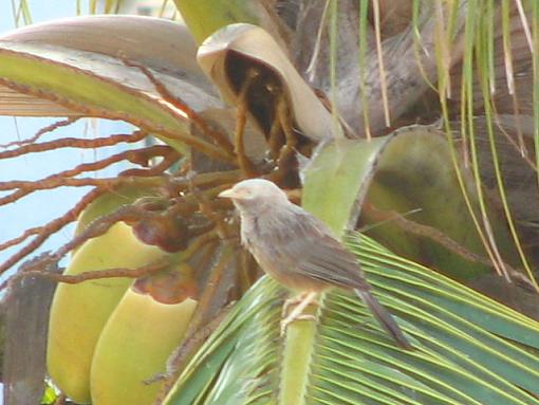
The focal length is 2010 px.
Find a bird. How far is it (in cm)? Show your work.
Position in the image: (299, 251)
Endpoints: (231, 187), (411, 348)
Size in pixels = √((411 - 231)² + (348 - 187)²) = 241 px
True size ≈ 19.5 cm
Depth = focal length · true size / size in pixels = 2010 · 19.5 / 241 = 162.6 cm
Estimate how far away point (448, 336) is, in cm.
156.2
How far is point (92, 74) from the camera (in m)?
1.85
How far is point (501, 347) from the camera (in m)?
1.58
